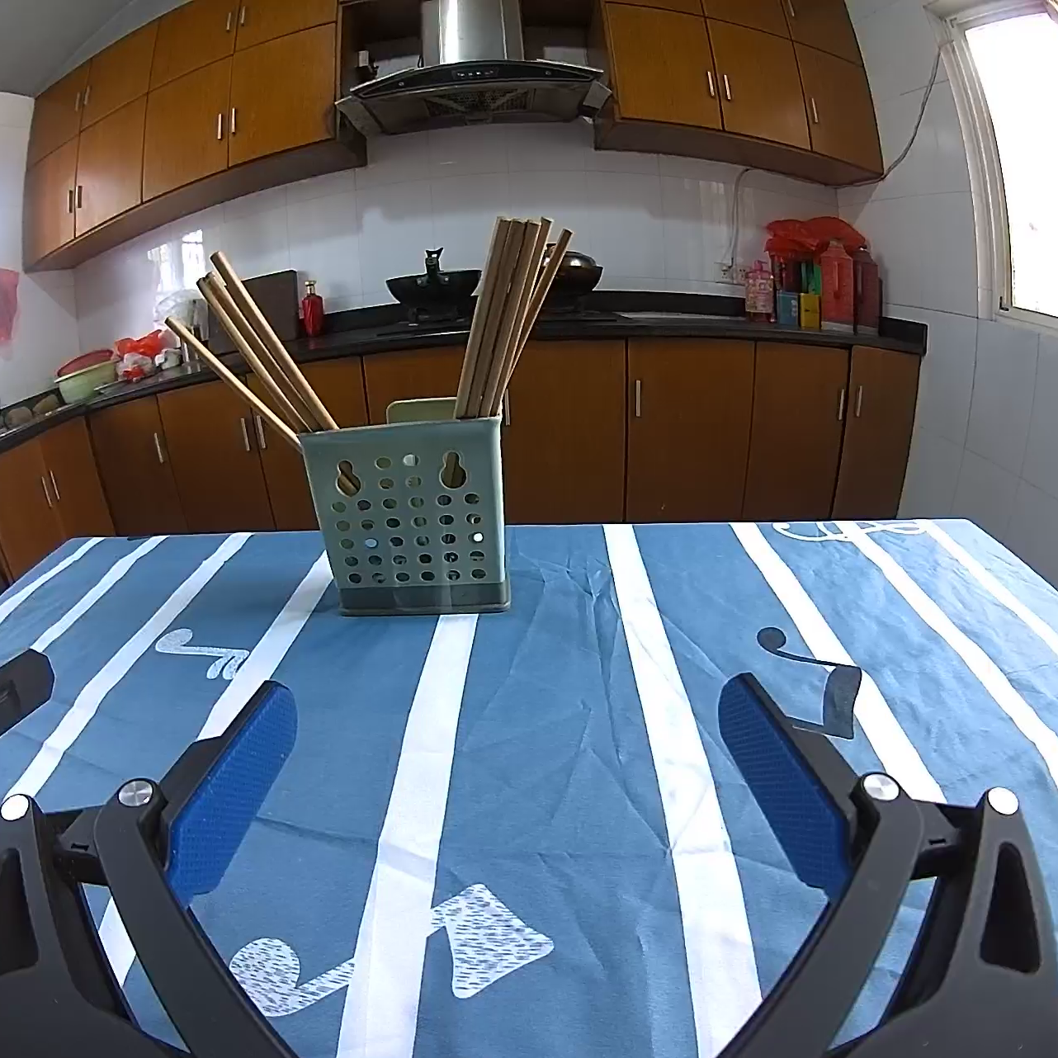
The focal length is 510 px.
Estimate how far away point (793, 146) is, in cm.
120.6
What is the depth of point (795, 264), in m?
1.59
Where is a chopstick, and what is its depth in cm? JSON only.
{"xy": [314, 411], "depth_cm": 29.6}
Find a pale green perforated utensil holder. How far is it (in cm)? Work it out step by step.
Pixel: (416, 541)
Edge pixels: (398, 401), (410, 613)
Apparent size = √((410 − 398)² + (613 − 401)²) = 212 px
Actual size ≈ 15.6 cm
Depth = focal length × actual size ÷ apparent size = 510 × 15.6 ÷ 212 = 37.5 cm
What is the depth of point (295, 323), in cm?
177.0
